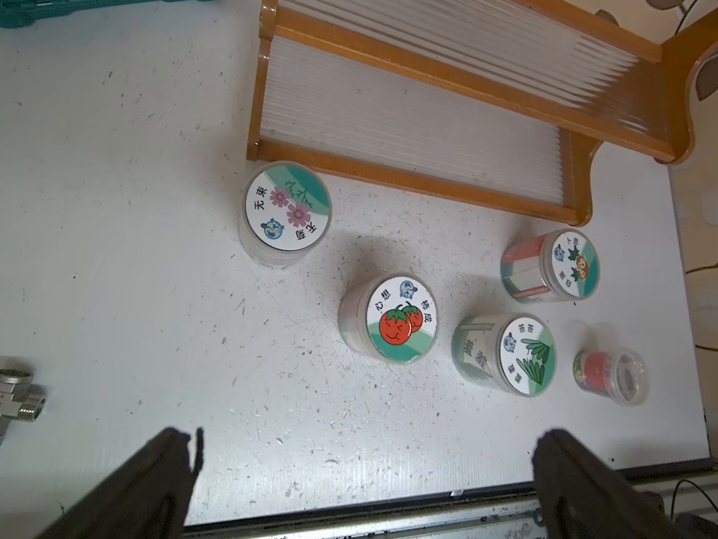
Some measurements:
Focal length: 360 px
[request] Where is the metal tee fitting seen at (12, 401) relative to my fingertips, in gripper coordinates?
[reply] Left 282 mm, down 148 mm, forward 142 mm
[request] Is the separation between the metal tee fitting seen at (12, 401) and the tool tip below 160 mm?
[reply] No
